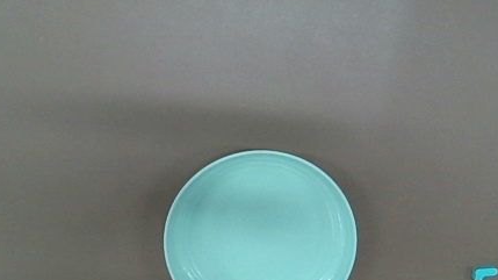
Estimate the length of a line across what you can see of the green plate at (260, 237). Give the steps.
Actual size ≈ 19.6 cm
Edges: (164, 240), (355, 240)
Size in pixels = 355 - 164 = 191 px
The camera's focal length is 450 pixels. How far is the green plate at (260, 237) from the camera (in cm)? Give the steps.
Depth = focal length · actual size / size in pixels = 450 · 19.6 / 191 = 46.2 cm
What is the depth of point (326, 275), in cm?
48.0
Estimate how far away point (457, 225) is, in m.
0.49
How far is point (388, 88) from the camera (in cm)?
45.9
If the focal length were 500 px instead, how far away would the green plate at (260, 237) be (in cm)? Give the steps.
Depth = focal length · actual size / size in pixels = 500 · 19.6 / 191 = 51.3 cm
